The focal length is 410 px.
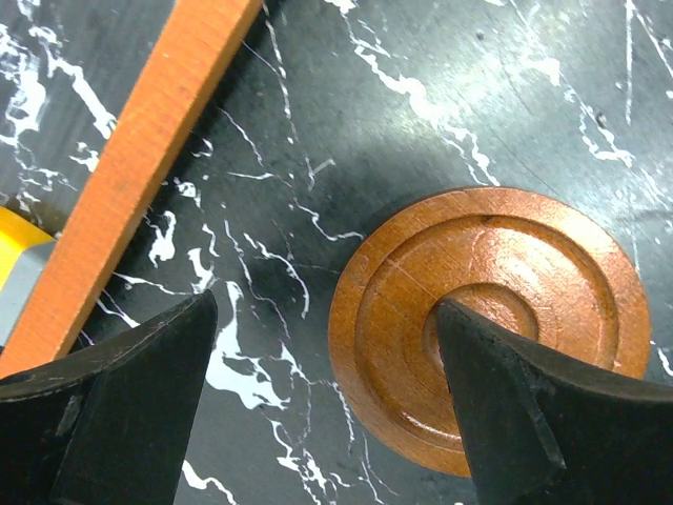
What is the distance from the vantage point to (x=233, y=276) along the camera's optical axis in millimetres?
166

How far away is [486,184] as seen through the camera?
144mm

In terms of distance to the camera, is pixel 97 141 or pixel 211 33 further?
pixel 97 141

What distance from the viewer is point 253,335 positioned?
0.558 feet

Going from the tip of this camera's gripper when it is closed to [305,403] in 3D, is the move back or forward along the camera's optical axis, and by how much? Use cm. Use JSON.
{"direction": "forward", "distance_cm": 2.4}

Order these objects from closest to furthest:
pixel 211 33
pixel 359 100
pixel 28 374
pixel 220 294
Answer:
1. pixel 28 374
2. pixel 211 33
3. pixel 359 100
4. pixel 220 294

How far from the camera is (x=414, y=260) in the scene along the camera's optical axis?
14.6cm

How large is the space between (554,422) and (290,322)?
0.362 ft

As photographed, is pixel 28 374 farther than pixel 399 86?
No

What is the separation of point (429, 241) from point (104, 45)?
14.2 centimetres

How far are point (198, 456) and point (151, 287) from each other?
0.081 meters

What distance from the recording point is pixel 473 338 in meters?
0.111

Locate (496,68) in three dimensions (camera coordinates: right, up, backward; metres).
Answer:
(0.056, 0.062, -0.137)

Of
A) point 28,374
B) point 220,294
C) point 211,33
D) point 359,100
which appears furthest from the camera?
point 220,294

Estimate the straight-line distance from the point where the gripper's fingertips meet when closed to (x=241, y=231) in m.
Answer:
0.045

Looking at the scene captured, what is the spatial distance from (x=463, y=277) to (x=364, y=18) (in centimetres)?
9.5

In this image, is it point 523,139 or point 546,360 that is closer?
point 546,360

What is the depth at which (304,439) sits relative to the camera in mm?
177

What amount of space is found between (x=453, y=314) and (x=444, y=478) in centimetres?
8.5

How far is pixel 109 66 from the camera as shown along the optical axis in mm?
156

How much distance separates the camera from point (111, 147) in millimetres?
138

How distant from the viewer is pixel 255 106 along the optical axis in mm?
151

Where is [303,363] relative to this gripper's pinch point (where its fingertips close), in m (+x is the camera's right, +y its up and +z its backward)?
(-0.009, -0.025, -0.020)

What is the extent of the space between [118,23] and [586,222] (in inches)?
7.07

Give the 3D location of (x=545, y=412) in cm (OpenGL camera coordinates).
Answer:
(3.9, -2.8, -7.4)

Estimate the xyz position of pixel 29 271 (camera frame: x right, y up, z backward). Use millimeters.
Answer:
(-112, -6, -153)

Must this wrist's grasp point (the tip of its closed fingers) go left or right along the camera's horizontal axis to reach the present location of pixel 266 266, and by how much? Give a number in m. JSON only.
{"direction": "left", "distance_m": 0.023}
